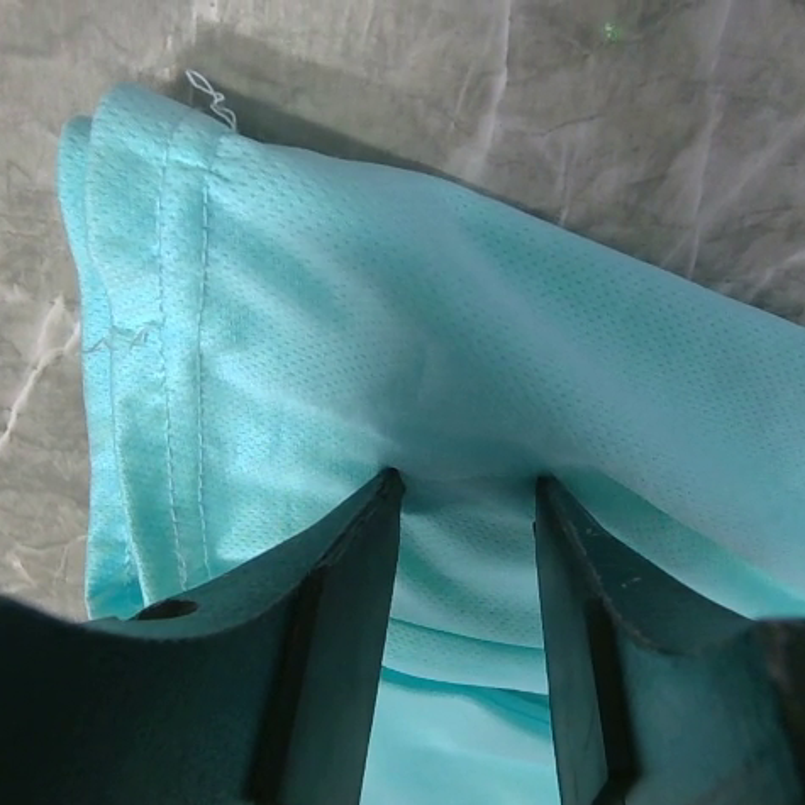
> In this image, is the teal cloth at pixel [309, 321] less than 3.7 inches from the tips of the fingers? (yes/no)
yes
